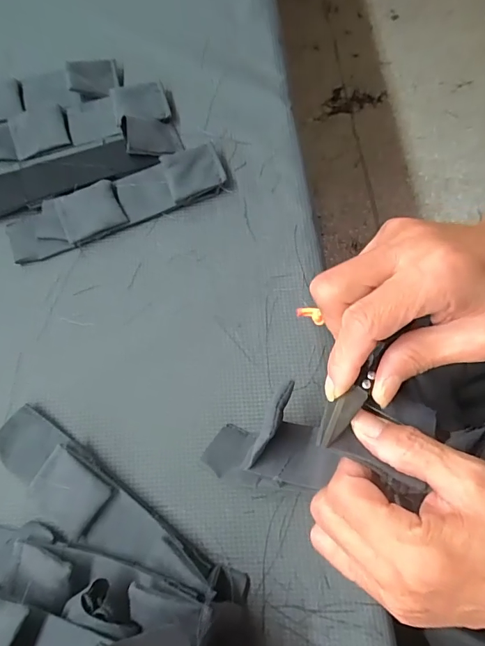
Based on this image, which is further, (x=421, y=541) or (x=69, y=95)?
(x=69, y=95)

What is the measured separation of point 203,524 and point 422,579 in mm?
180

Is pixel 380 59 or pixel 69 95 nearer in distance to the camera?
pixel 69 95

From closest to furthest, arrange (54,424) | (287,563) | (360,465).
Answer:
(360,465) → (287,563) → (54,424)

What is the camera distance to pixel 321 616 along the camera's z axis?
277 millimetres

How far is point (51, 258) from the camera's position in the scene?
37.5cm

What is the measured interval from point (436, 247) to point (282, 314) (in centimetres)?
18.4

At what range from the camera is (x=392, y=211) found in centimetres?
130.4

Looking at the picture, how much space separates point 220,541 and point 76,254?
26.4cm

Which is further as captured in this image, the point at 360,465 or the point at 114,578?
the point at 114,578

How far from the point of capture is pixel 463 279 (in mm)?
163

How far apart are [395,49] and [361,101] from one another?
0.234 meters

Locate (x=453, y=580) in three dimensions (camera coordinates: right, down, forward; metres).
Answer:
(0.077, 0.094, 0.152)

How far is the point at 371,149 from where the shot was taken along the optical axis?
4.503 feet

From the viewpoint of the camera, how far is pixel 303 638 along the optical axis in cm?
27.3

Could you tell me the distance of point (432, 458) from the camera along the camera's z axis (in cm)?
17.6

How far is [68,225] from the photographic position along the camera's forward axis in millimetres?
373

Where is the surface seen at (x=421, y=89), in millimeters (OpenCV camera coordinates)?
(586, -763, 1389)

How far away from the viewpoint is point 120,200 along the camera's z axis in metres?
0.379

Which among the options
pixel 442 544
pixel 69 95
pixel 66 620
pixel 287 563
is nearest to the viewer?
pixel 442 544

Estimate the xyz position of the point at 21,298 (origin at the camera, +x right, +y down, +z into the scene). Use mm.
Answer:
(-191, -21, 366)

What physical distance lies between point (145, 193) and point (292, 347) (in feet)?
0.623

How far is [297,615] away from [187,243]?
0.292m
